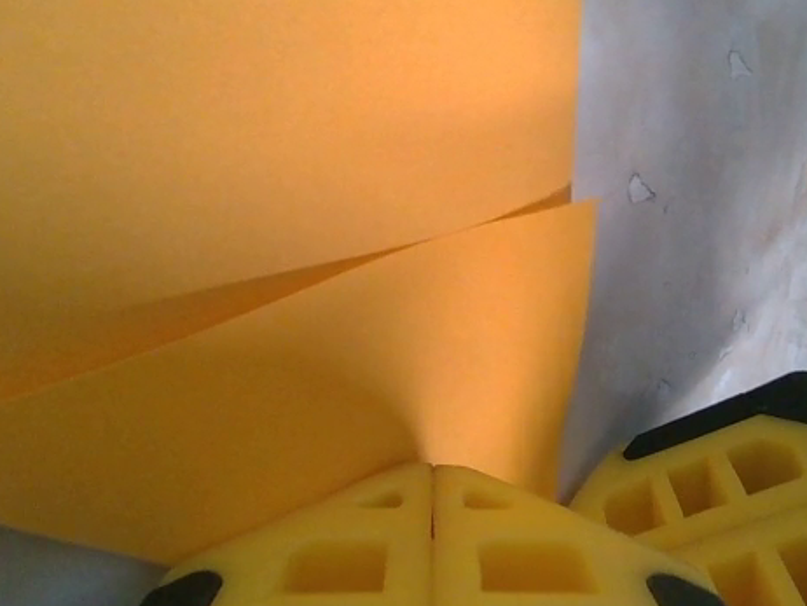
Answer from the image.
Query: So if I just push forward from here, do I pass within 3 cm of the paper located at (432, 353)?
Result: yes
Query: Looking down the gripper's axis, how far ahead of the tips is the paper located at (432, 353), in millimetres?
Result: 8 mm
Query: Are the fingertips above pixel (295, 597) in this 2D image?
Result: yes
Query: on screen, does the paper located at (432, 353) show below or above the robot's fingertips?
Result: above
